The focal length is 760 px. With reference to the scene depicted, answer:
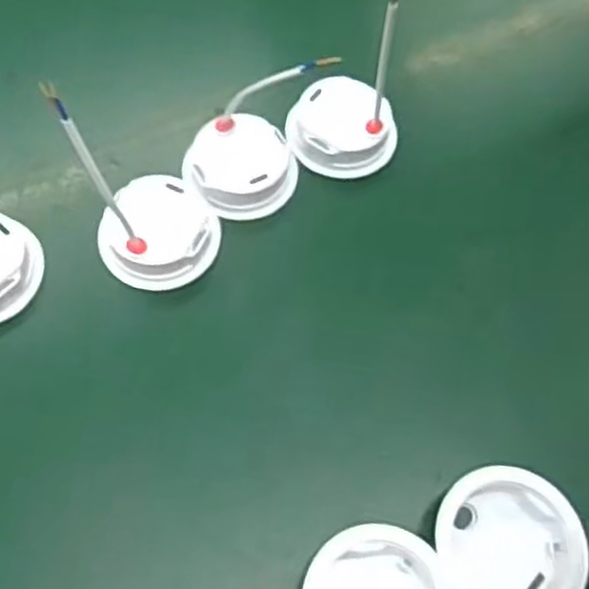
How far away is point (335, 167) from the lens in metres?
0.493

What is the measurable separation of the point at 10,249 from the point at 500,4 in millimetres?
438

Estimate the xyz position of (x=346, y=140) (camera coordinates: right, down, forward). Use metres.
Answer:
(0.032, -0.098, 0.483)

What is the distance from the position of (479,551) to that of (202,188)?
0.838 feet

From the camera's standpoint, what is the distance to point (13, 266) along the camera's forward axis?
429 mm

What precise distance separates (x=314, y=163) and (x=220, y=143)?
0.063 metres

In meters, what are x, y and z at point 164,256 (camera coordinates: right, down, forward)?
(-0.076, -0.022, 0.437)

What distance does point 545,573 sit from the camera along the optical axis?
396 millimetres

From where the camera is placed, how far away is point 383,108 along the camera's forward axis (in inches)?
19.51

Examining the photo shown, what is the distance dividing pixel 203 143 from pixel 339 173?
91mm

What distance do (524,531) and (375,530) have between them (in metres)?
0.081

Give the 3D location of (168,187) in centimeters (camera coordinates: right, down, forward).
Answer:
(-7.7, -6.6, 45.8)

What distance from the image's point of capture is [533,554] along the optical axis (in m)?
0.401

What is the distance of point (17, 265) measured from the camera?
1.408 ft

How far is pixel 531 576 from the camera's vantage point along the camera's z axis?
39.8 cm

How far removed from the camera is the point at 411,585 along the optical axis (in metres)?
0.389

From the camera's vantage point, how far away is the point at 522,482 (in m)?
0.398
